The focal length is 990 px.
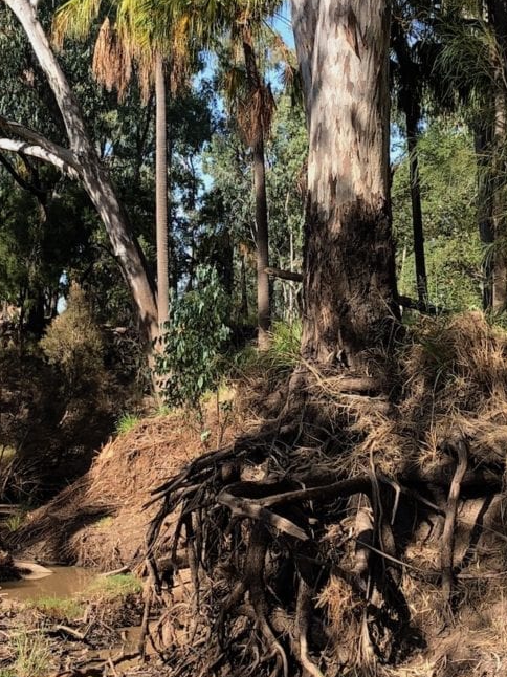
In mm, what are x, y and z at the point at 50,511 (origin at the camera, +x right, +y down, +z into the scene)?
(-2885, 2458, 14218)

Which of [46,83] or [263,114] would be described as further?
[46,83]

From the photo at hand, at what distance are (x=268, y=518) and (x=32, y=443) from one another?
37.5ft

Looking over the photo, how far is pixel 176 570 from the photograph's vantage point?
24.4ft

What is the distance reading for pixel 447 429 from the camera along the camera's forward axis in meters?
6.95

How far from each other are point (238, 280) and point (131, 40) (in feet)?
88.0

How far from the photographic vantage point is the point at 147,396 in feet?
54.7

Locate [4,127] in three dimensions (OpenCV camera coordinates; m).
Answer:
(-5.05, -4.28, 19.75)

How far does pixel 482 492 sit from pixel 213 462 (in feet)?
6.15

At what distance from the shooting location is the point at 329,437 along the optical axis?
23.4 feet

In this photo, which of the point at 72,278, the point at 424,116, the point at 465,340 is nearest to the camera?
the point at 465,340

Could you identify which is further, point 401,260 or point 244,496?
point 401,260

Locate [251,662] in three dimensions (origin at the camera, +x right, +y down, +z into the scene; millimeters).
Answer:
(-10, 1980, 6183)

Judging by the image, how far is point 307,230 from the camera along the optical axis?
8.07 m

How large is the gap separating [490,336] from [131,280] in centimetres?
1133

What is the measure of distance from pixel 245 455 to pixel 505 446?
70.7 inches

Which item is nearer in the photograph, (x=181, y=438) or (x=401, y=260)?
(x=181, y=438)

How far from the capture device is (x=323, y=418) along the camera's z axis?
23.7 feet

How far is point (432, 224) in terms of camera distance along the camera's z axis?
684 inches

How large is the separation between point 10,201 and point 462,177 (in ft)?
57.1

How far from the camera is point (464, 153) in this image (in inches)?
388

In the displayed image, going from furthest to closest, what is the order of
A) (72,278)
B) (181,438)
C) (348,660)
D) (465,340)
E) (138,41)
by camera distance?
(72,278) > (138,41) > (181,438) > (465,340) > (348,660)

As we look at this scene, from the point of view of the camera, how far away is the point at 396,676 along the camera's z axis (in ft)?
19.9
